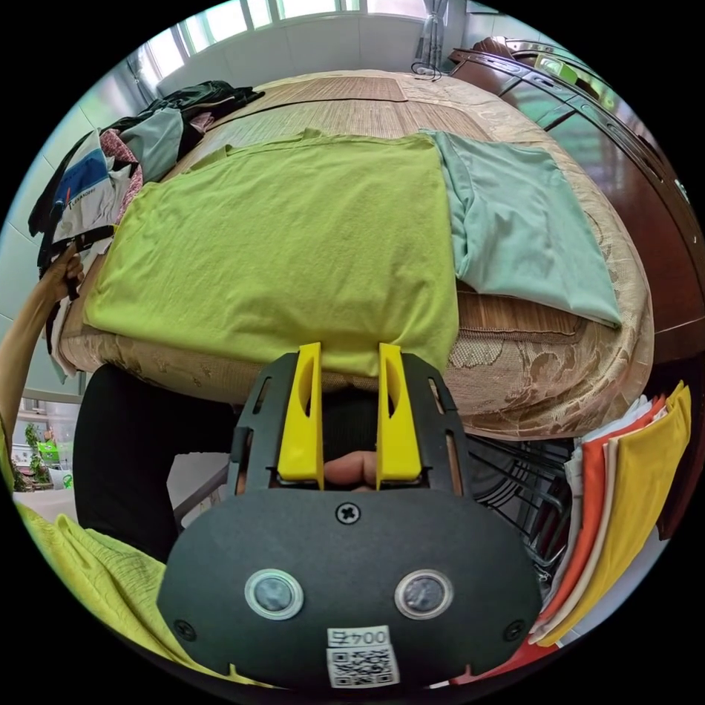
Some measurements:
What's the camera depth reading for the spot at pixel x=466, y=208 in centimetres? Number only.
19.6
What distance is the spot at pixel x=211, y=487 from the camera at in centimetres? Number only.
51.7
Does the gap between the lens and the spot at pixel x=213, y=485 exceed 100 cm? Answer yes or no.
no
